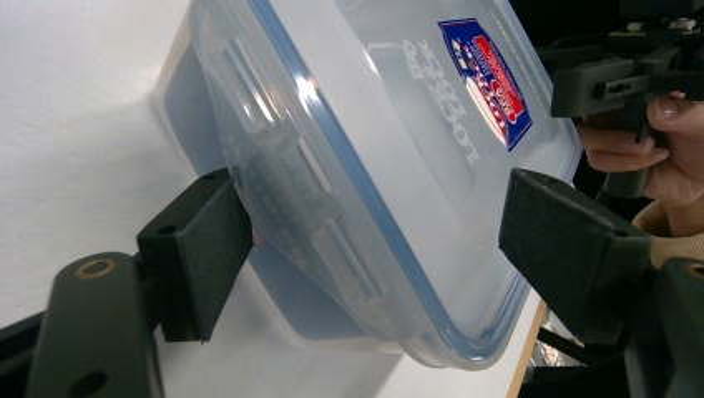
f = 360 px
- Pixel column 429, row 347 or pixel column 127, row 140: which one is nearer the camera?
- Pixel column 429, row 347.
